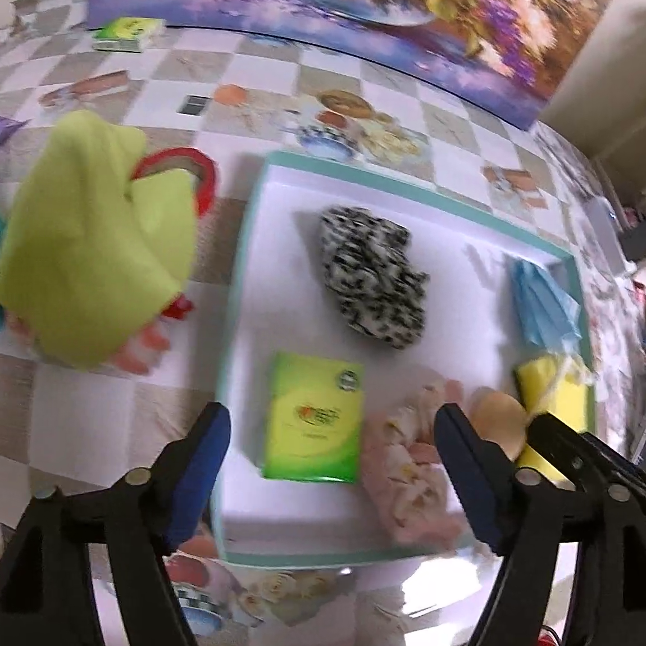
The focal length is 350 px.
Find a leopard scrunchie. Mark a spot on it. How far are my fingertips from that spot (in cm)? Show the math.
Where the fingertips would meet: pixel (329, 408), depth ≈ 13.1 cm
Leopard scrunchie: pixel (374, 284), depth ≈ 18.6 cm
Ahead = object depth − fingertip depth = 18.6 − 13.1 = 5.5 cm
Right of the fingertips ≈ 2.4 cm
Down from the fingertips ≈ -5.3 cm
Total distance = √(ahead² + right² + down²) = √(5.5² + 2.4² + (-5.3)²) = 8.0 cm
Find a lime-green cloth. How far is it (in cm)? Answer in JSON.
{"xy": [90, 253], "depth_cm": 13.3}
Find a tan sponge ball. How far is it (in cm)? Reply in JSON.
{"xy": [497, 419], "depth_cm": 20.9}
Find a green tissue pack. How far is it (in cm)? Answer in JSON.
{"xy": [315, 419], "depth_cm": 16.3}
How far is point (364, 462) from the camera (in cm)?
17.0
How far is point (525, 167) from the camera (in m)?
0.341
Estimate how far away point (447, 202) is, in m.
0.237
